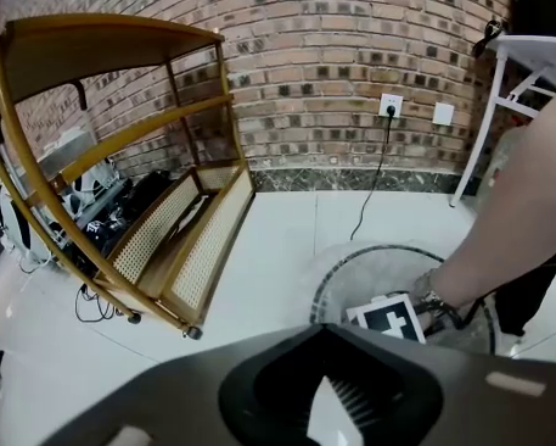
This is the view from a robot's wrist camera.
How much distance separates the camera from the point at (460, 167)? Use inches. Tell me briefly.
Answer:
I'd say 23.9 inches.
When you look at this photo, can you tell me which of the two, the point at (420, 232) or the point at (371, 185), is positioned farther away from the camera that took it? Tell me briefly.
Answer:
The point at (371, 185) is the farther one.
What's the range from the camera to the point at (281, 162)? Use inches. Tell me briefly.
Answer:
Its depth is about 32.4 inches.
